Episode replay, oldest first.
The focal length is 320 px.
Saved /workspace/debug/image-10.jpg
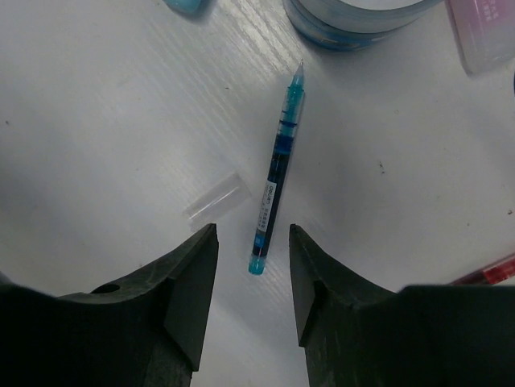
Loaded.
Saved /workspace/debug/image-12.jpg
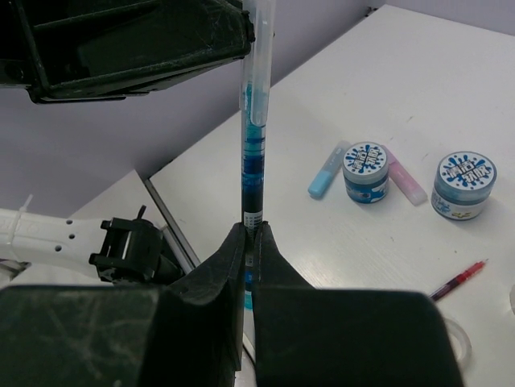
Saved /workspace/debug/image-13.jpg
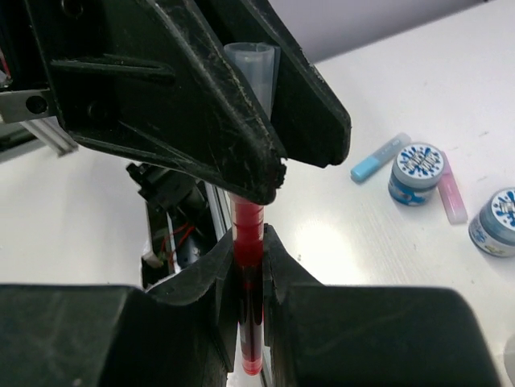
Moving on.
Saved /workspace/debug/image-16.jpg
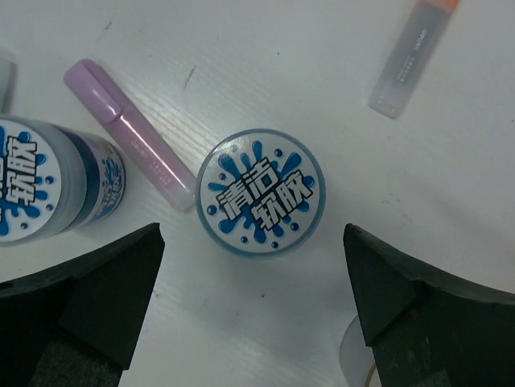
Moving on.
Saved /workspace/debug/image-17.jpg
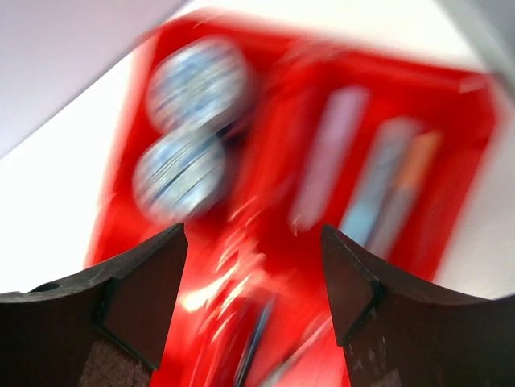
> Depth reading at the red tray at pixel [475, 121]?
17.9 centimetres.
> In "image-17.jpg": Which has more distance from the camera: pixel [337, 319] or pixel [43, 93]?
Pixel [43, 93].
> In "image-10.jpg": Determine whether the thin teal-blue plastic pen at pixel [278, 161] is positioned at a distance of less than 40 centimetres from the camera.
Yep.
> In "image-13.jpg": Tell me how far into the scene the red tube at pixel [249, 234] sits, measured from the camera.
9.7 centimetres.
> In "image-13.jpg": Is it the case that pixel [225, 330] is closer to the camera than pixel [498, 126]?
Yep.
